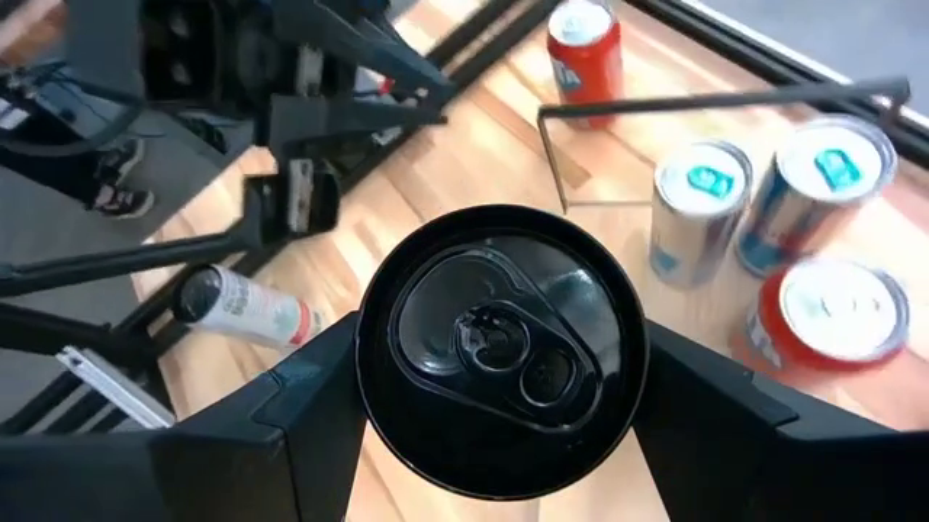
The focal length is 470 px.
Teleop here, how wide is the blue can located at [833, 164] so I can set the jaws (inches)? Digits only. 1.9
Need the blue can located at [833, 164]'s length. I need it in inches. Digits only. 4.8
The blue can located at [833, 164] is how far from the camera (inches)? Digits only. 9.7
